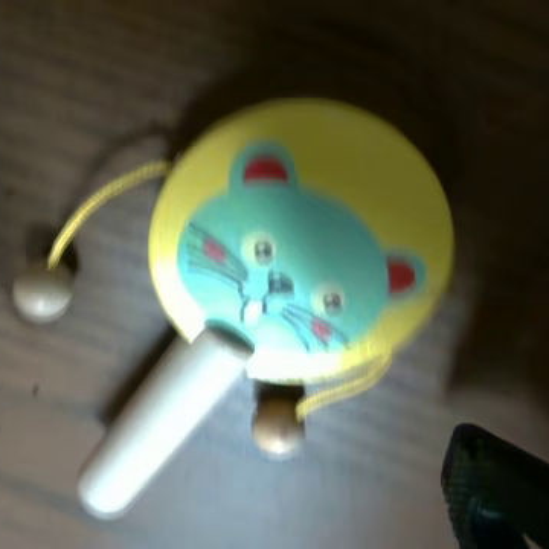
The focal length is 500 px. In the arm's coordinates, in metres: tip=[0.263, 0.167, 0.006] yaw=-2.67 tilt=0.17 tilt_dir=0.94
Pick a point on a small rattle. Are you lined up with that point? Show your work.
Small rattle: at (304, 234)
Where the gripper would land: (201, 424)
Error right in the image ~ 0.016 m
Error up in the image ~ 0.042 m
Image right, in the arm's axes = (cos(yaw), sin(yaw)) = (cos(-2.67), sin(-2.67)) = (-0.891, -0.454)
Image up, in the arm's axes = (-sin(yaw), cos(yaw)) = (0.454, -0.891)
Move = error right * image right + error up * image up = 0.016 * (-0.891, -0.454) + 0.042 * (0.454, -0.891) = (0.005, -0.045) m
Goal = tip + move = (0.263, 0.167) + (0.005, -0.045) = (0.268, 0.122) m
Distance to move = sqrt(0.005**2 + (-0.045)**2) = 0.045 m
Lined up (within 0.02 m)? 0.045 >= 0.02, so no
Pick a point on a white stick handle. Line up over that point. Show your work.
White stick handle: at (199, 371)
Where the gripper would land: (201, 424)
Error right in the image ~ -0.001 m
Error up in the image ~ 0.013 m
Image right, in the arm's axes = (cos(yaw), sin(yaw)) = (cos(-2.67), sin(-2.67)) = (-0.891, -0.454)
Image up, in the arm's axes = (-sin(yaw), cos(yaw)) = (0.454, -0.891)
Move = error right * image right + error up * image up = -0.001 * (-0.891, -0.454) + 0.013 * (0.454, -0.891) = (0.007, -0.011) m
Goal = tip + move = (0.263, 0.167) + (0.007, -0.011) = (0.270, 0.156) m
Distance to move = sqrt(0.007**2 + (-0.011)**2) = 0.013 m
Lined up already (within 0.02 m)? 0.013 < 0.02, so yes
